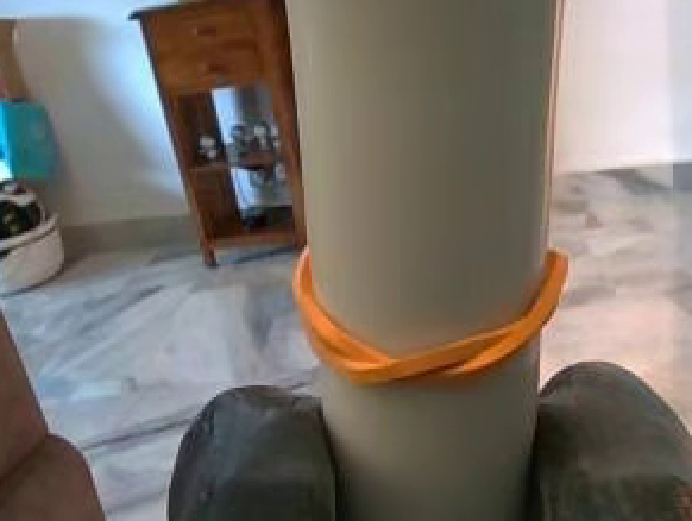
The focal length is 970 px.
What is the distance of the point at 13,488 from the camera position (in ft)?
2.73

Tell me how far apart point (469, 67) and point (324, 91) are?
0.01 metres

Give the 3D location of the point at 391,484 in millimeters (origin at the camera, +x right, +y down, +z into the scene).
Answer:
(4, 20, 83)

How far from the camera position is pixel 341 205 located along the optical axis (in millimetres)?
76

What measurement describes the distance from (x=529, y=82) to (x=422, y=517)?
0.04 m

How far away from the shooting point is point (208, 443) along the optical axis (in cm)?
10.0

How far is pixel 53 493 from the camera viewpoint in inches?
33.83

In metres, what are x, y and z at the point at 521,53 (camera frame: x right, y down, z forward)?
(0.013, -0.015, 0.071)

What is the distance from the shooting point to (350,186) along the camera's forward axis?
2.94 inches

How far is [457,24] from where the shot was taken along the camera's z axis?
2.66 inches

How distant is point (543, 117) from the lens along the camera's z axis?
7.6 cm

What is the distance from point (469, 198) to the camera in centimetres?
7.4
